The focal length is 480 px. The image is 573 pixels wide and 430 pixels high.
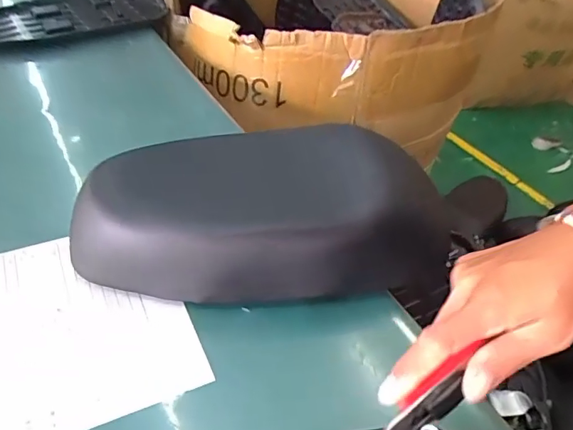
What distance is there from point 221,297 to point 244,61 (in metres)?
0.505

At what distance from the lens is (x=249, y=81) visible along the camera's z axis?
839mm

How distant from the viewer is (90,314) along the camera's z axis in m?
0.424

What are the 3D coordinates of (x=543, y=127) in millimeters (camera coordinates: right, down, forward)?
(1186, -407, 2303)

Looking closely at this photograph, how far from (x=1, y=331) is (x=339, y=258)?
309 millimetres

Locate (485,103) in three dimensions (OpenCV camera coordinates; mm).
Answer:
(941, -528, 2338)

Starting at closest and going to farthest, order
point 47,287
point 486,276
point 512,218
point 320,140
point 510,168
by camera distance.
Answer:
point 486,276, point 47,287, point 320,140, point 512,218, point 510,168

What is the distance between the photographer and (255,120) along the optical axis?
0.857 meters

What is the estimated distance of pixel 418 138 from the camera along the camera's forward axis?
1007mm

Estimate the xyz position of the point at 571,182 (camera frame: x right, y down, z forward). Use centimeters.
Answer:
(115.6, -13.2, 203.4)

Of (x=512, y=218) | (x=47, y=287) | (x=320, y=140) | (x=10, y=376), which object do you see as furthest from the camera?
(x=512, y=218)

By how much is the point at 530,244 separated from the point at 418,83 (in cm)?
67.3

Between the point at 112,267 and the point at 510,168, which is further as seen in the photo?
the point at 510,168

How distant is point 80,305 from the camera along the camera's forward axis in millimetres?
428

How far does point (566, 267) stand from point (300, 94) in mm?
627

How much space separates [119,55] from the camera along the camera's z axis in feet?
2.544

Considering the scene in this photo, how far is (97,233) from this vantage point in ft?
1.365

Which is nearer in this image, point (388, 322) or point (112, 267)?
point (112, 267)

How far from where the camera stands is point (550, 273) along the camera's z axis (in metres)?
0.269

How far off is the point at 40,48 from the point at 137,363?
648mm

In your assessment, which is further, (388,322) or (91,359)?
(388,322)

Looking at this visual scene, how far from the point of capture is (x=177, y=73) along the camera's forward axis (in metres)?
0.760

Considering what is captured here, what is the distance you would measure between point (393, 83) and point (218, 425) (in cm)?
67.6
